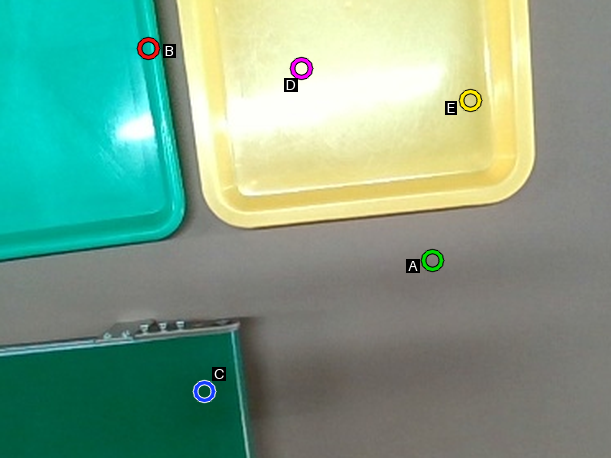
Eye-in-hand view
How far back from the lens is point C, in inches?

~19.3in

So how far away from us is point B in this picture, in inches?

~20.5in

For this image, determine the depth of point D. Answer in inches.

~21.0in

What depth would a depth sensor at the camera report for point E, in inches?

~20.9in

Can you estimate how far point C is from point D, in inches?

~10.8in

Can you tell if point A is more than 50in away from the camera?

no

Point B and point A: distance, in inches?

~11.4in

